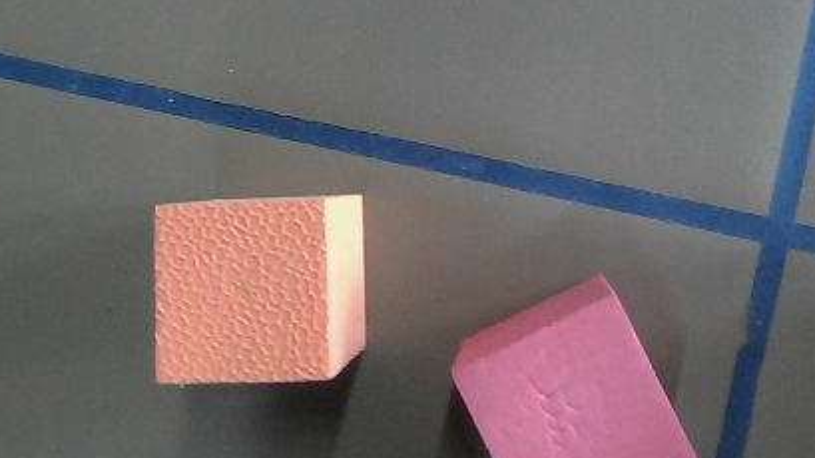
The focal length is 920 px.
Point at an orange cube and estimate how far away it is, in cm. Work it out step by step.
Pixel: (258, 275)
Edges: (257, 199), (261, 380)
Size in the image = sqrt((261 - 257)^2 + (380 - 199)^2) = 181 px
Physical size ≈ 6.0 cm
Distance from the camera = focal length * physical size / size in the image = 920 * 6.0 / 181 = 30.5 cm
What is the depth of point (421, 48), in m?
0.366
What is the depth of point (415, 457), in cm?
35.9
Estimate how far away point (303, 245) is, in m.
0.306
